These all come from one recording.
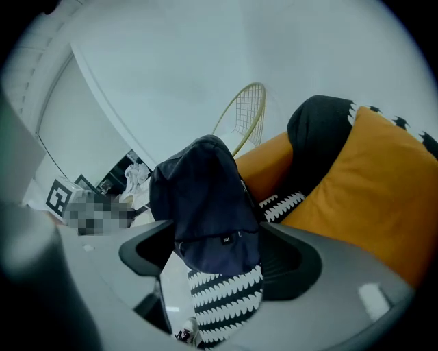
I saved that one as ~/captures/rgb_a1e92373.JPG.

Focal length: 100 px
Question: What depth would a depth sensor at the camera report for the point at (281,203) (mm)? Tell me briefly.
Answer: Maybe 366 mm.

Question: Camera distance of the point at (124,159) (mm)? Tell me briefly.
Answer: The point at (124,159) sits about 1258 mm away.

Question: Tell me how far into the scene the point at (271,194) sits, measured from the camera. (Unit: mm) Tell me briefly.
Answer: Roughly 421 mm.

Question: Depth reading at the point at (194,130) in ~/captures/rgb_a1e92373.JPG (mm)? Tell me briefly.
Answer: About 1053 mm from the camera.

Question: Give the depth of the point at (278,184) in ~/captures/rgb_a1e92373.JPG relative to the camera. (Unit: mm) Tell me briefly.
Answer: About 397 mm.

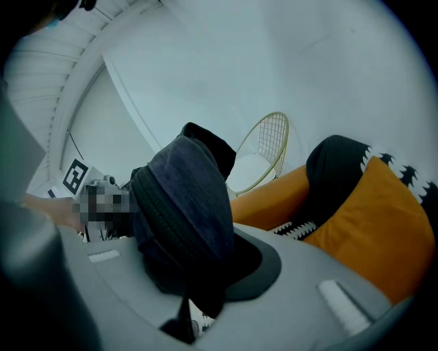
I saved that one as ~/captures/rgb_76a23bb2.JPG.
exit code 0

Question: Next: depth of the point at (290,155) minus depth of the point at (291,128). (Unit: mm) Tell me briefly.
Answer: The point at (290,155) is 88 mm farther back.

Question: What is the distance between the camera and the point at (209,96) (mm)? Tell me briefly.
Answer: Roughly 899 mm from the viewpoint.

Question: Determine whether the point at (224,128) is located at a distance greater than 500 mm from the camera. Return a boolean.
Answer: true

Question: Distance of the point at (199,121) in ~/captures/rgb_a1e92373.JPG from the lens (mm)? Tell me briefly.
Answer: Estimated at 1007 mm.

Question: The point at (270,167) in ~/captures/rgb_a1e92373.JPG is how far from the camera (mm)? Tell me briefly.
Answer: Around 332 mm.

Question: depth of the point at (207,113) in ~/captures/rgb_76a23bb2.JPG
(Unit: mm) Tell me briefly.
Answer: I'd say 993 mm.

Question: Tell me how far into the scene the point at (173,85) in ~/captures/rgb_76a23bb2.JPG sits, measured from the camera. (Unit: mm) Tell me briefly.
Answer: I'd say 842 mm.

